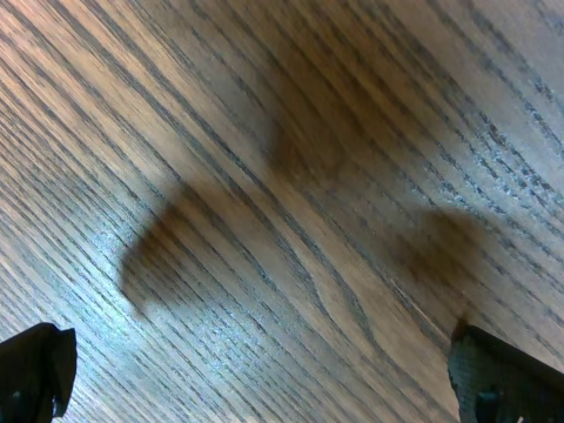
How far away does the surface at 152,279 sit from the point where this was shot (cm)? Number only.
10.4

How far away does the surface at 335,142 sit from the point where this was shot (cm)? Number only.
8.9

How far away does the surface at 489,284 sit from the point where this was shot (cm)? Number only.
9.5

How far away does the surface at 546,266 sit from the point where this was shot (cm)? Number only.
9.2

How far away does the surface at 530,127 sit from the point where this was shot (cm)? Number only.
8.4

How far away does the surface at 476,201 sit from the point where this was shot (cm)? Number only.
9.0

